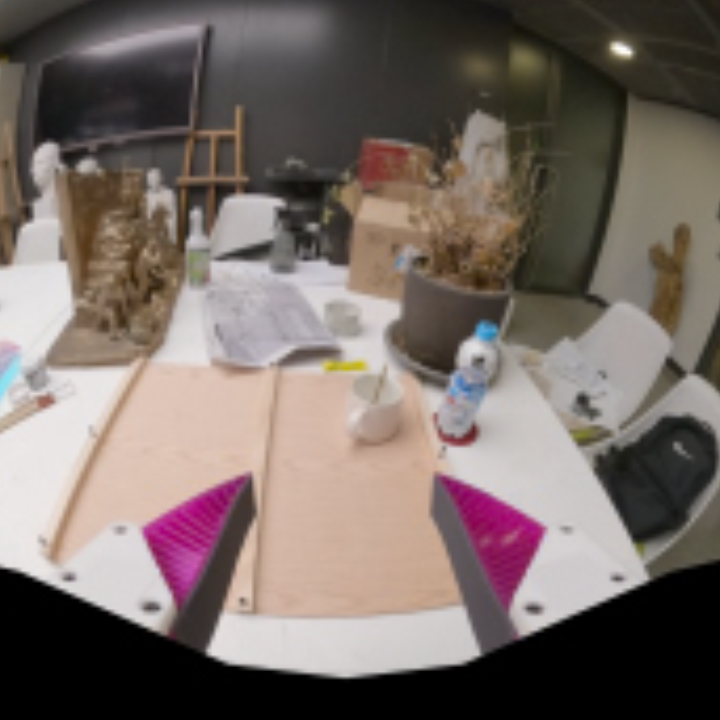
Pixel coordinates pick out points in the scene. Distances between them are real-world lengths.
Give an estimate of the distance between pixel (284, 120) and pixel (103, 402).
Approximately 234 cm
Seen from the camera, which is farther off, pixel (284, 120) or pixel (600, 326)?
Pixel (284, 120)
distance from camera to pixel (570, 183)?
Approximately 291 cm
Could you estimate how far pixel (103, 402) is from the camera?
Approximately 55 cm
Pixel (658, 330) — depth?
Approximately 108 cm
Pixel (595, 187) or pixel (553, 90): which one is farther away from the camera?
Pixel (595, 187)
